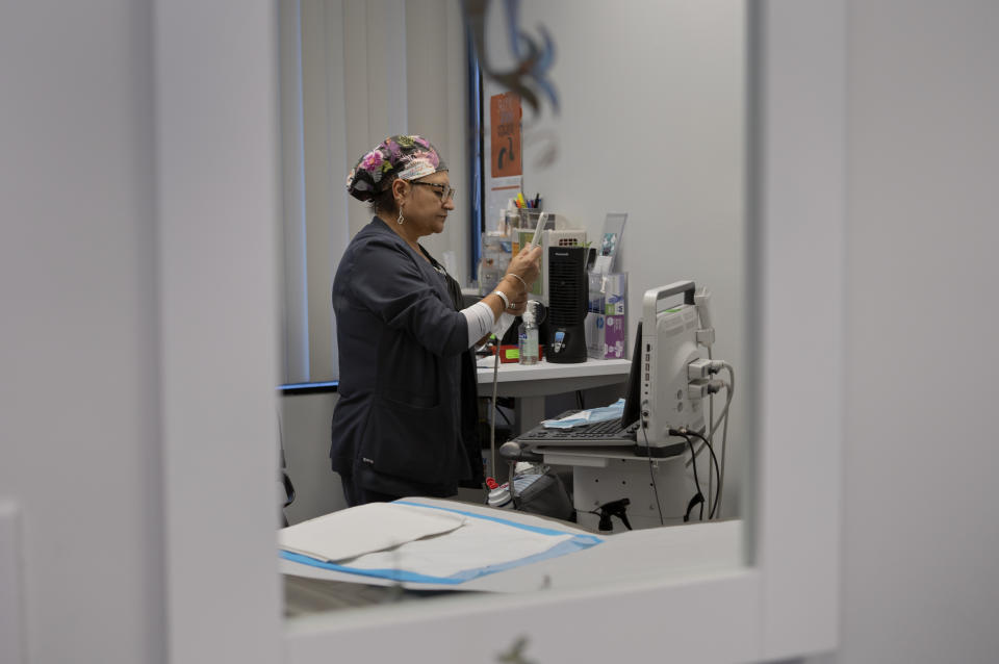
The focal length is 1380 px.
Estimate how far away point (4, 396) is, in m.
1.771
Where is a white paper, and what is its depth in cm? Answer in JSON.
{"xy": [365, 530], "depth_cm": 239.2}
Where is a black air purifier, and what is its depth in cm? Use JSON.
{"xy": [566, 304], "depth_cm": 386.3}
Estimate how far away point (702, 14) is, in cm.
354.9
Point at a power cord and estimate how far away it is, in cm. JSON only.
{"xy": [718, 422], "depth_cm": 332.8}
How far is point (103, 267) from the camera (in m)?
1.784
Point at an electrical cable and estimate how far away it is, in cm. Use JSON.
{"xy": [710, 433], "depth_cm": 339.0}
